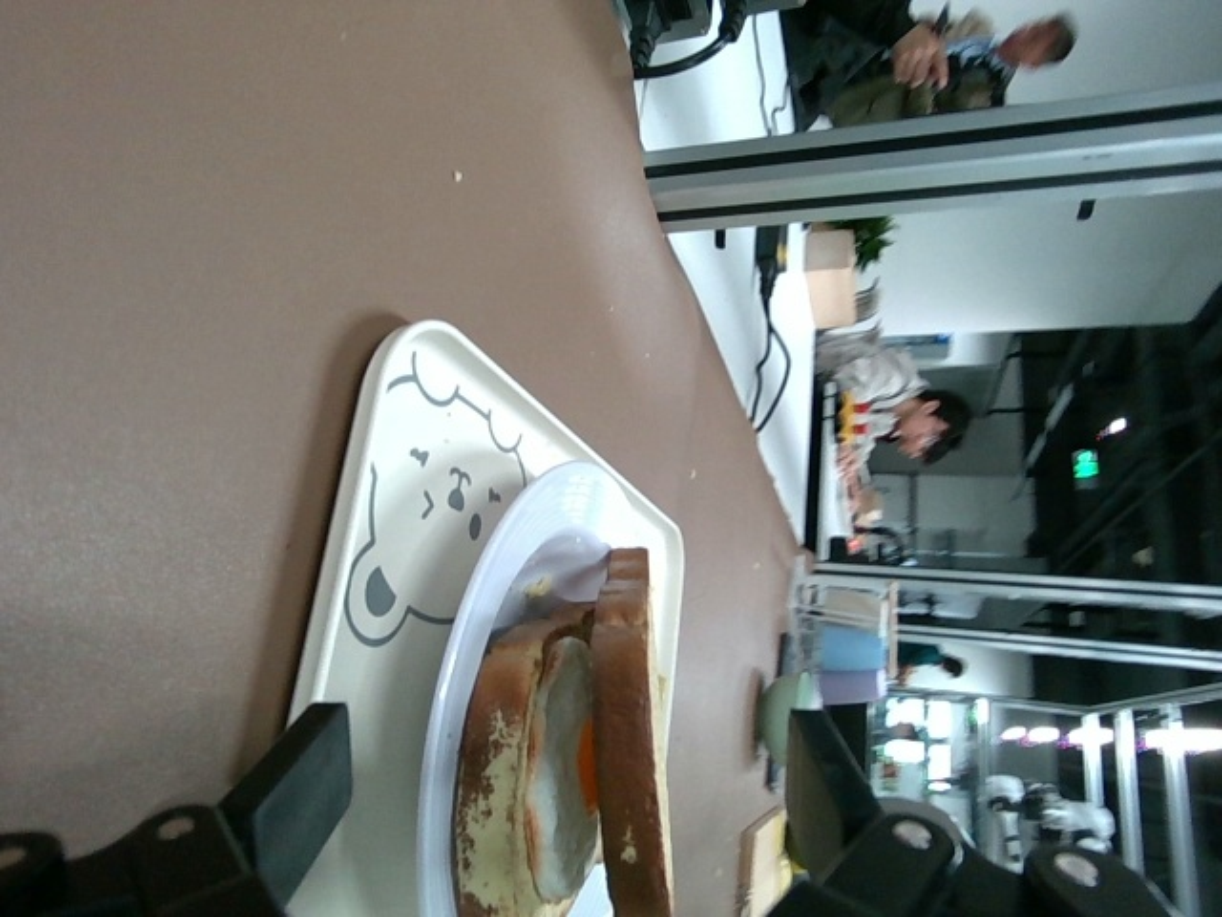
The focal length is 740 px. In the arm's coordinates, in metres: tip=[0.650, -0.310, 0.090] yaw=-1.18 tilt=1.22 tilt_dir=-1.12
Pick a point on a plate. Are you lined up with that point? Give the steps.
Plate: at (474, 642)
Spot straight below the gripper: (242, 700)
Error right in the image ~ 0.059 m
Error up in the image ~ 0.004 m
Image right, in the arm's axes = (cos(yaw), sin(yaw)) = (cos(-1.18), sin(-1.18)) = (0.381, -0.925)
Image up, in the arm's axes = (-sin(yaw), cos(yaw)) = (0.925, 0.381)
Move = error right * image right + error up * image up = 0.059 * (0.381, -0.925) + 0.004 * (0.925, 0.381) = (0.026, -0.053) m
Goal = tip + move = (0.650, -0.310) + (0.026, -0.053) = (0.676, -0.363) m
Distance to move = sqrt(0.026**2 + (-0.053)**2) = 0.059 m
Lined up (within 0.02 m)? 0.059 >= 0.02, so no
